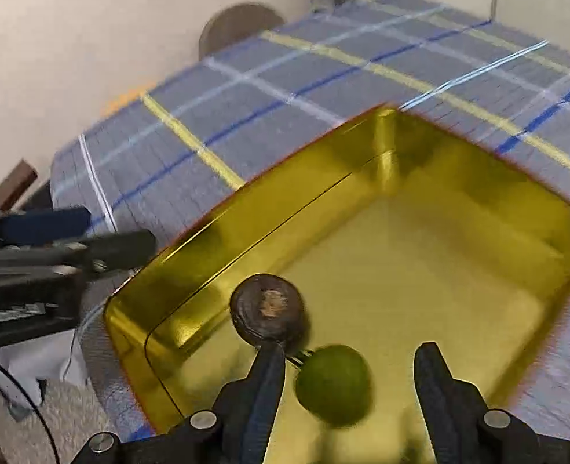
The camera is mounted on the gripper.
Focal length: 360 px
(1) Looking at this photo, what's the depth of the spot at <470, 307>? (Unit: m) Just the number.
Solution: 0.180
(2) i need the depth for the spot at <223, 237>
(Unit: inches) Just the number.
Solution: 8.6
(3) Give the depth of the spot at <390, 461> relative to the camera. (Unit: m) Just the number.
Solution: 0.140
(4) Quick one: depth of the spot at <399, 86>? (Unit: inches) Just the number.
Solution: 13.6
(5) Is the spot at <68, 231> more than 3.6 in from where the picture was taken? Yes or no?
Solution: yes
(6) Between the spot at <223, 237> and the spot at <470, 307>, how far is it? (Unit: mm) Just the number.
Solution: 153
